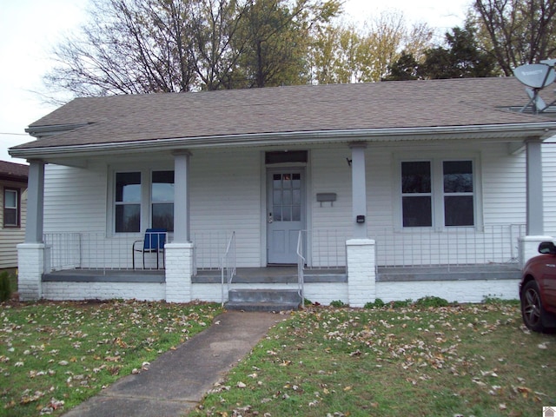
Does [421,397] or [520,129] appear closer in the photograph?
[421,397]

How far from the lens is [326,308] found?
7.86 metres

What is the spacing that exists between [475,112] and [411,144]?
127 centimetres

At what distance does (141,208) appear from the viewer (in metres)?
10.4

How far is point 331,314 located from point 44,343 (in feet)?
13.5

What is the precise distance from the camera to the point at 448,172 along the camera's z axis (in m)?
9.64

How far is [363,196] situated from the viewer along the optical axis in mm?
8078

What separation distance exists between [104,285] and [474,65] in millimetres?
17521

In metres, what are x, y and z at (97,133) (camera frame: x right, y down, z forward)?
(-3.68, -1.53, 9.30)

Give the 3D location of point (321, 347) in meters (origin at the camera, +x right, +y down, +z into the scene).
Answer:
(0.53, 1.68, 5.50)

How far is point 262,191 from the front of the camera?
10.0 metres

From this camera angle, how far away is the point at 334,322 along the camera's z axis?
6.82 meters

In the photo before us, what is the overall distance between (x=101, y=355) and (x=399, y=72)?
709 inches

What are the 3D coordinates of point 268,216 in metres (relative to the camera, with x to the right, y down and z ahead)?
(-0.22, 0.18, 10.03)

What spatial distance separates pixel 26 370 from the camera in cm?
477

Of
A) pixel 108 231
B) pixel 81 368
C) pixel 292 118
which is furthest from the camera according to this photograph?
pixel 108 231

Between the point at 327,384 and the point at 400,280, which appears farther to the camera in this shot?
the point at 400,280

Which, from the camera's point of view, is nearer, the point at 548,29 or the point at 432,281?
the point at 432,281

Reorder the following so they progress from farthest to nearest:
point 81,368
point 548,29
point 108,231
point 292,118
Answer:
point 548,29, point 108,231, point 292,118, point 81,368

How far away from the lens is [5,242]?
53.3ft

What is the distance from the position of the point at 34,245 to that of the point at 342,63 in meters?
21.0

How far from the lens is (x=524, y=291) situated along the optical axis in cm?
620

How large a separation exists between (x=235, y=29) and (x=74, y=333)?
18.3m
